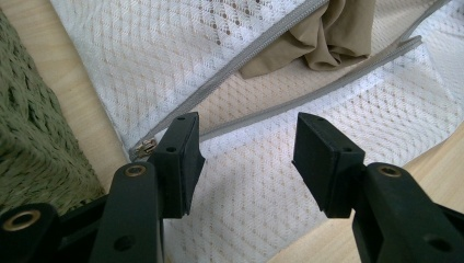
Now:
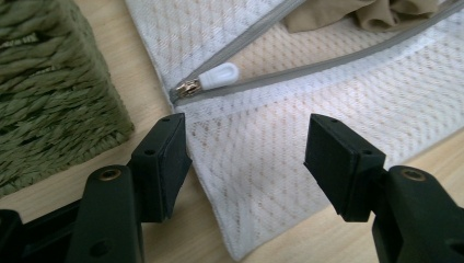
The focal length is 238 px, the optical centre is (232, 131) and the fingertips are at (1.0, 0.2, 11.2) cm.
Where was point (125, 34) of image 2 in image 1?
[90, 98]
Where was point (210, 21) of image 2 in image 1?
[163, 84]
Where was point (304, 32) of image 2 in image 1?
[258, 76]
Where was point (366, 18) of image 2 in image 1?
[312, 60]
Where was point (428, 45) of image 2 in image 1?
[377, 84]
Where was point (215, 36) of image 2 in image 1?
[167, 98]
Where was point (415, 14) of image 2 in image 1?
[354, 56]
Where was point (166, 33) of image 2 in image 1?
[124, 95]
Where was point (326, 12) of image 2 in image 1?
[275, 59]
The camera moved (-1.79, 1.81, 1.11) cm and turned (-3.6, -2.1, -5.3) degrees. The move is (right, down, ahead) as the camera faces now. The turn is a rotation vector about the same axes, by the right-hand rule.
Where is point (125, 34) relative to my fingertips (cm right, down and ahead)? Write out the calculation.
In image 1: (90, 98)
Lens distortion: small
Corrected for the turn = (90, 98) rotated by (3.6, 2.1, 5.3) degrees = (104, 71)
Parallax in y = 71 - 34 = 37 px
Pixels from centre = 71 - 131 = -60 px
Depth = (focal length * move down - pixels from centre * move ahead) / parallax = (238 * 1.81 - (-60) * 1.11) / 37 = (430.78 - (-66.6)) / 37 = 497.38 / 37 = 13.4 cm
Right of the camera = (x - centre x) * depth / focal length = (125 - 232) * 13.4 / 238 = -6.0 cm
Down from the camera = (y - centre y) * depth / focal length = (34 - 131) * 13.4 / 238 = -5.5 cm
From the fingertips = (right, down, depth) - fingertips = (-6.0, -5.5, 13.4) - (1.0, 0.2, 11.2) = (-7.0, -5.7, 2.2) cm
Between the fingers? no
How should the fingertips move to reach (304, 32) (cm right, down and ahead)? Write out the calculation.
In image 1: (258, 76)
Lens distortion: small
Corrected for the turn = (258, 76) rotated by (3.6, 2.1, 5.3) degrees = (273, 63)
Parallax in x = 273 - 304 = -31 px
Pixels from centre = 273 - 232 = 41 px
Depth = (focal length * move right - pixels from centre * move ahead) / parallax = (238 * (-1.79) - 41 * 1.11) / (-31) = (-426.02 - 45.51) / (-31) = -471.53 / (-31) = 15.2 cm
Right of the camera = (x - centre x) * depth / focal length = (304 - 232) * 15.2 / 238 = 4.6 cm
Down from the camera = (y - centre y) * depth / focal length = (32 - 131) * 15.2 / 238 = -6.3 cm
From the fingertips = (right, down, depth) - fingertips = (4.6, -6.3, 15.2) - (1.0, 0.2, 11.2) = (3.6, -6.5, 4.0) cm
Between the fingers? no
